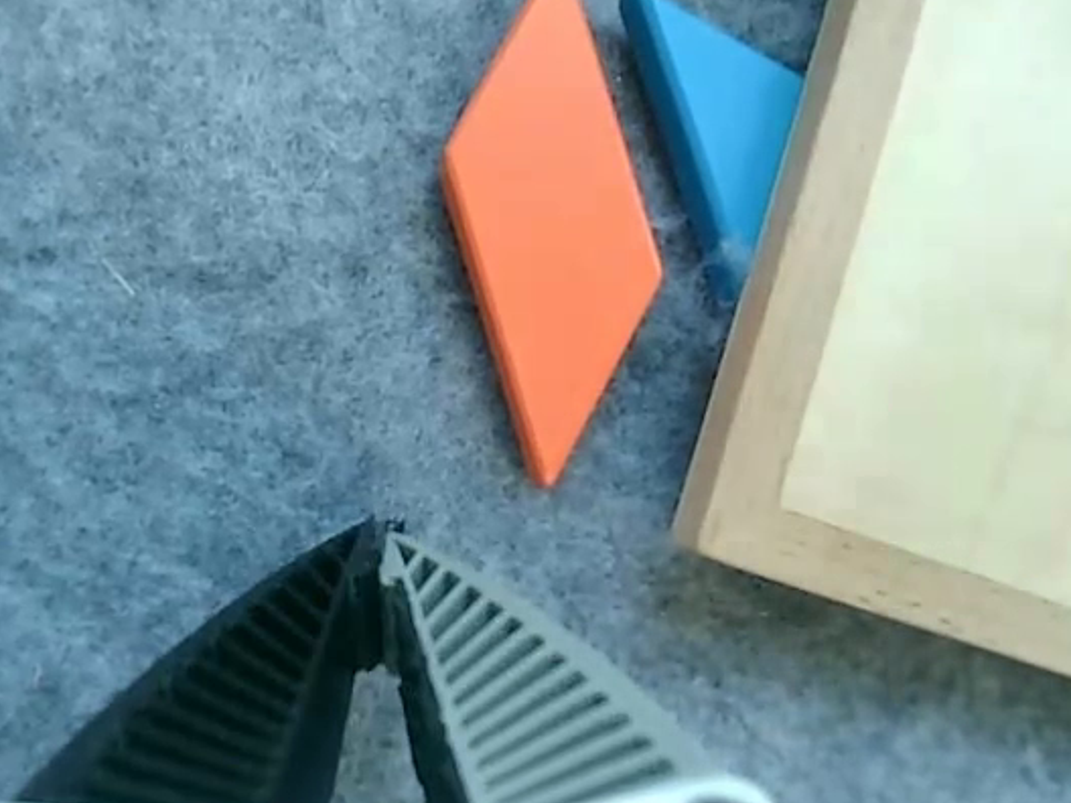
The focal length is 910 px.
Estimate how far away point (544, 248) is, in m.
0.126
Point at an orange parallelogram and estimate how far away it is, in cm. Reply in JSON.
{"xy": [554, 299], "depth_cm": 12.6}
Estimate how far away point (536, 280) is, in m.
0.126
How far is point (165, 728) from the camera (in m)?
0.089
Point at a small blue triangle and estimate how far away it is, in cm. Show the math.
Position in the image: (719, 118)
Edge pixels: (662, 150), (796, 107)
Span in the image = √((796 - 662)² + (150 - 107)²) = 141 px
True span ≈ 2.0 cm
Depth = focal length × true span / span in the image = 910 × 2.0 / 141 = 12.9 cm
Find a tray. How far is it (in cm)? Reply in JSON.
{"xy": [800, 331], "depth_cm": 12.2}
